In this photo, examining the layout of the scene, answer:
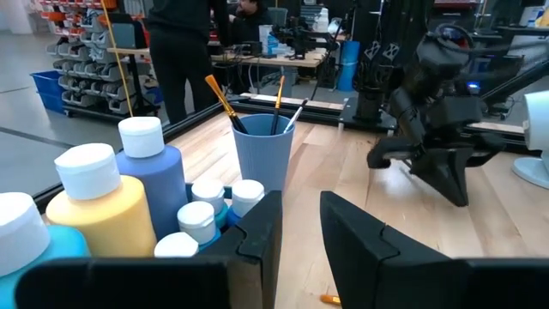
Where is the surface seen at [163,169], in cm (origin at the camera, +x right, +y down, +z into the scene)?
(-8.1, 0.9, 19.7)

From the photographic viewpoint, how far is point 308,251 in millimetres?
309

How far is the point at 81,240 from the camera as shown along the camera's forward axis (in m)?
0.13

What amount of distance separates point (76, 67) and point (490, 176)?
3.45 metres

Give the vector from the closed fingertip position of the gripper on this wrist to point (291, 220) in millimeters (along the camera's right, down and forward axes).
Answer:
(8, 62, 246)

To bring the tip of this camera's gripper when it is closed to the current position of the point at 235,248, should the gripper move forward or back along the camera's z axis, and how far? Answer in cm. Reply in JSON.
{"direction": "back", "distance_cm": 4.7}

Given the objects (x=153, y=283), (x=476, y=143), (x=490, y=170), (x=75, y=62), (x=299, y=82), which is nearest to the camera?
(x=153, y=283)

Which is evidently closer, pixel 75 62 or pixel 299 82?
pixel 75 62

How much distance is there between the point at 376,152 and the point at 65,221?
35.4 cm

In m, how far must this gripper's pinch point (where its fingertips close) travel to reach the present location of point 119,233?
0.11

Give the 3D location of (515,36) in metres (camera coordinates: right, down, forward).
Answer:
(2.748, -1.388, 3.170)

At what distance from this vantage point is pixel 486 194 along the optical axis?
1.355 ft

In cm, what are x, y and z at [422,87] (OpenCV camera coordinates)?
(21.3, -10.1, 40.4)

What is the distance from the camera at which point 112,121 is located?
295.2 cm

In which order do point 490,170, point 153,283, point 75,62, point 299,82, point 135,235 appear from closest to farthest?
point 153,283 → point 135,235 → point 490,170 → point 75,62 → point 299,82

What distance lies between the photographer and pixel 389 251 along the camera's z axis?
60 mm

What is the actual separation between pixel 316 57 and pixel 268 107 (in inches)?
57.41

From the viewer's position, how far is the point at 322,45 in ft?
6.55

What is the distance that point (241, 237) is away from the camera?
6.9 cm

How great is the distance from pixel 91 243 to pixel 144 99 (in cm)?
325.6

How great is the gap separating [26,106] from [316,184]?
14.198 ft

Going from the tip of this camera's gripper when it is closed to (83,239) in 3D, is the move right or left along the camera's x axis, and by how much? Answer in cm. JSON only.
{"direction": "left", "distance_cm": 10.5}

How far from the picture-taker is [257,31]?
222.0 centimetres

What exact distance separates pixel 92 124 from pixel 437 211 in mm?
3385

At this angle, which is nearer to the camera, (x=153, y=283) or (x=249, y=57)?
(x=153, y=283)

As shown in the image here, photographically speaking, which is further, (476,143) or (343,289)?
(476,143)

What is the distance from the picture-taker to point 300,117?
683 mm
